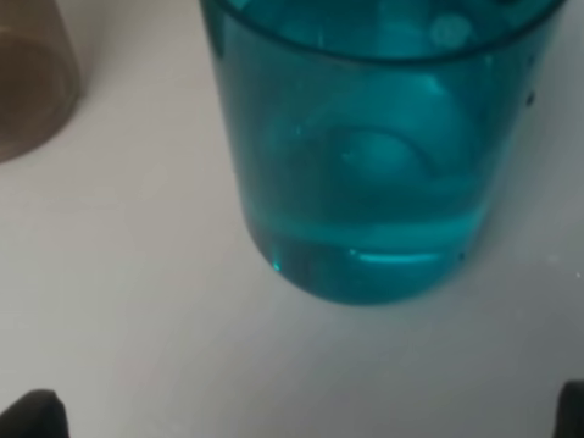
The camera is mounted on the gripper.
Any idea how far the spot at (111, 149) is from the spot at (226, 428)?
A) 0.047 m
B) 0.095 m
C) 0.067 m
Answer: B
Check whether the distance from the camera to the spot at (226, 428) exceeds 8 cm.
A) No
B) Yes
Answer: B
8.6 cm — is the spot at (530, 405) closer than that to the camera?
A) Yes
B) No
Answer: B
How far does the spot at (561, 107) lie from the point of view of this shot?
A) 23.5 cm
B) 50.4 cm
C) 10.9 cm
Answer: A
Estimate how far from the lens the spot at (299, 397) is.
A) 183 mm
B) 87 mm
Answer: A
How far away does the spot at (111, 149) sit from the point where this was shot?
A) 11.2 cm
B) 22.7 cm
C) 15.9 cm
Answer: B
